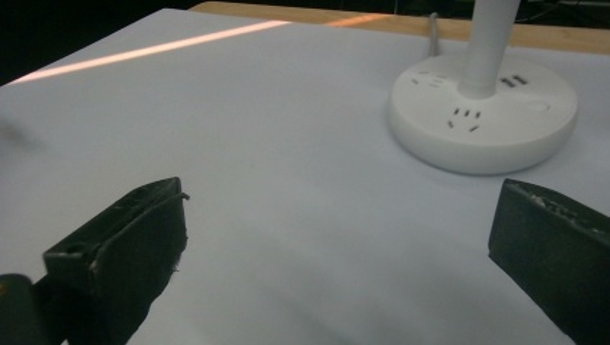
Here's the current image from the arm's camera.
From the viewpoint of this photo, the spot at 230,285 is 180 mm away.
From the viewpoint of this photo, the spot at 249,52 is 398 mm away.
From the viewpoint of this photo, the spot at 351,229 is 191 mm away.
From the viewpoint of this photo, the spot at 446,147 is 194 mm away.
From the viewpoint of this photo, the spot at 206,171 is 252 mm away.
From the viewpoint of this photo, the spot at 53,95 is 407 mm away.
